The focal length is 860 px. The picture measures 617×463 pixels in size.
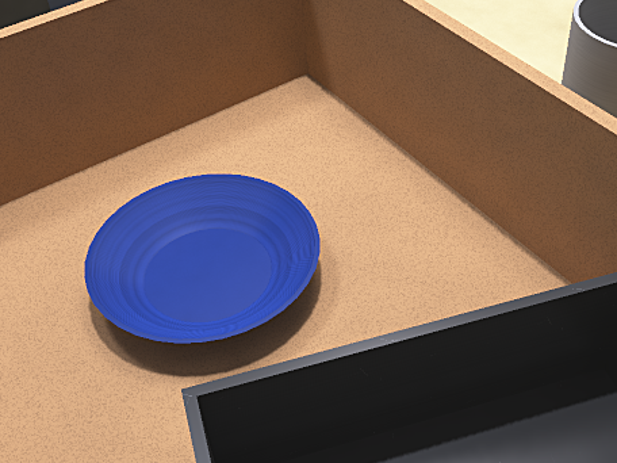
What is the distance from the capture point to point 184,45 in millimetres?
608

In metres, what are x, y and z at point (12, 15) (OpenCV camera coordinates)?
(-0.227, -0.166, 0.669)

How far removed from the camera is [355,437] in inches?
17.33

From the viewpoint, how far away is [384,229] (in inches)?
21.87

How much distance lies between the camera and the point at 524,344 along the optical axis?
16.75 inches

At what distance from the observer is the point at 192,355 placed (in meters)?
0.493

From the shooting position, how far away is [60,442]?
458 mm

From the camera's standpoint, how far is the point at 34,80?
0.559m

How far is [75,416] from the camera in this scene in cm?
46.9

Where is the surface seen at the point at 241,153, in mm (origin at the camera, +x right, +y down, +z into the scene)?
(-48, -56, 621)

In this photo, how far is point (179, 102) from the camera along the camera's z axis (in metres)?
0.633
